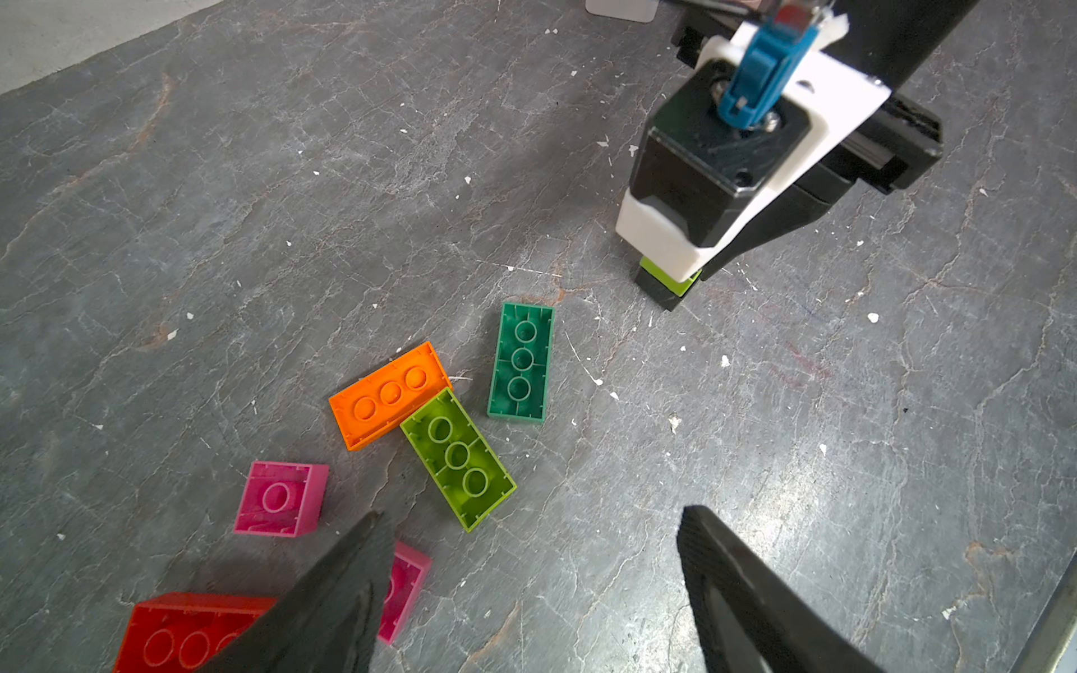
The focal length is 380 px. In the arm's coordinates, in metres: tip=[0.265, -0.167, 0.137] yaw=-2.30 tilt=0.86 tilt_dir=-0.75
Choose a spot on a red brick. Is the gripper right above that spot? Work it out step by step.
Red brick: at (187, 632)
Going straight down, the gripper lands at: (533, 510)
Gap right in the picture ≈ -0.160 m
Gap up in the picture ≈ -0.046 m
Picture right, in the arm's axes = (cos(yaw), sin(yaw)) = (cos(-2.30), sin(-2.30)) = (-0.666, -0.746)
Picture up, in the arm's axes = (-sin(yaw), cos(yaw)) = (0.746, -0.666)
Move = gap right × picture right + gap up × picture up = -0.160 × (-0.666, -0.746) + (-0.046) × (0.746, -0.666) = (0.072, 0.150) m
Target = tip + move = (0.265, -0.167) + (0.072, 0.150) = (0.337, -0.017) m
Length of the move = √(0.072² + 0.150²) = 0.166 m
Lined up (within 0.02 m)? 0.166 ≥ 0.02, so no
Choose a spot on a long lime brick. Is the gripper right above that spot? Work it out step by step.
Long lime brick: at (456, 456)
Going straight down, the gripper lands at: (533, 510)
Gap right in the picture ≈ -0.041 m
Gap up in the picture ≈ 0.026 m
Picture right, in the arm's axes = (cos(yaw), sin(yaw)) = (cos(-2.30), sin(-2.30)) = (-0.666, -0.746)
Picture up, in the arm's axes = (-sin(yaw), cos(yaw)) = (0.746, -0.666)
Move = gap right × picture right + gap up × picture up = -0.041 × (-0.666, -0.746) + 0.026 × (0.746, -0.666) = (0.047, 0.013) m
Target = tip + move = (0.265, -0.167) + (0.047, 0.013) = (0.312, -0.154) m
Length of the move = √(0.047² + 0.013²) = 0.049 m
Lined up (within 0.02 m)? 0.049 ≥ 0.02, so no
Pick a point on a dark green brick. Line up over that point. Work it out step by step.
Dark green brick: at (520, 360)
Going straight down, the gripper lands at: (533, 510)
Gap right in the picture ≈ -0.007 m
Gap up in the picture ≈ 0.077 m
Picture right, in the arm's axes = (cos(yaw), sin(yaw)) = (cos(-2.30), sin(-2.30)) = (-0.666, -0.746)
Picture up, in the arm's axes = (-sin(yaw), cos(yaw)) = (0.746, -0.666)
Move = gap right × picture right + gap up × picture up = -0.007 × (-0.666, -0.746) + 0.077 × (0.746, -0.666) = (0.062, -0.046) m
Target = tip + move = (0.265, -0.167) + (0.062, -0.046) = (0.327, -0.213) m
Length of the move = √(0.062² + (-0.046)²) = 0.077 m
Already lined up (within 0.02 m)? 0.077 ≥ 0.02, so no
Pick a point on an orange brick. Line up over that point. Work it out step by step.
Orange brick: at (388, 397)
Going straight down, the gripper lands at: (533, 510)
Gap right in the picture ≈ -0.085 m
Gap up in the picture ≈ 0.058 m
Picture right, in the arm's axes = (cos(yaw), sin(yaw)) = (cos(-2.30), sin(-2.30)) = (-0.666, -0.746)
Picture up, in the arm's axes = (-sin(yaw), cos(yaw)) = (0.746, -0.666)
Move = gap right × picture right + gap up × picture up = -0.085 × (-0.666, -0.746) + 0.058 × (0.746, -0.666) = (0.100, 0.025) m
Target = tip + move = (0.265, -0.167) + (0.100, 0.025) = (0.365, -0.142) m
Length of the move = √(0.100² + 0.025²) = 0.103 m
Already lined up (within 0.02 m)? 0.103 ≥ 0.02, so no
